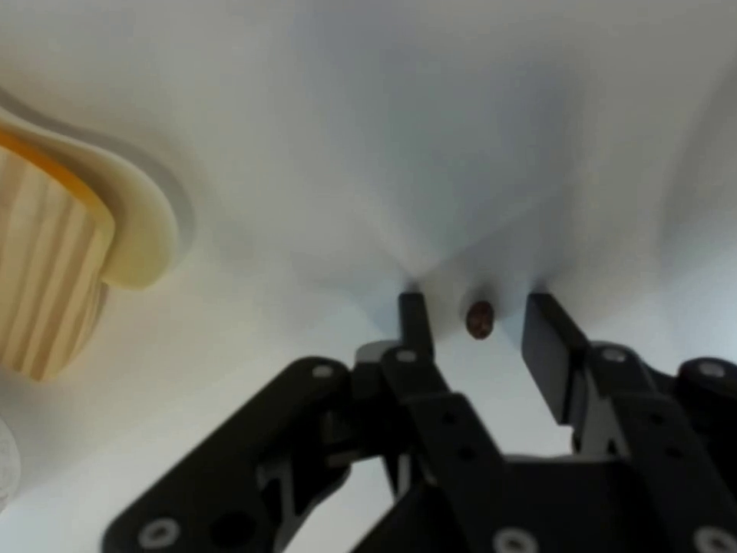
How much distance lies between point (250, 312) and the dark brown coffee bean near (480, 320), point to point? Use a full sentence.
The Euclidean distance from point (250, 312) to the dark brown coffee bean near (480, 320) measures 0.069 meters.

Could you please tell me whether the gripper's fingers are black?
Yes, the gripper's fingers are black.

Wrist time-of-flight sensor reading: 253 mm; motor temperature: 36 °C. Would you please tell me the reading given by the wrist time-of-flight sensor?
253 mm

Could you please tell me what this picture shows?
A black two-fingered gripper is positioned around a small, dark brown, bean-like object on a white surface, with a striped wooden item with a yellow-orange edge and a cream-coloured piece at the left.

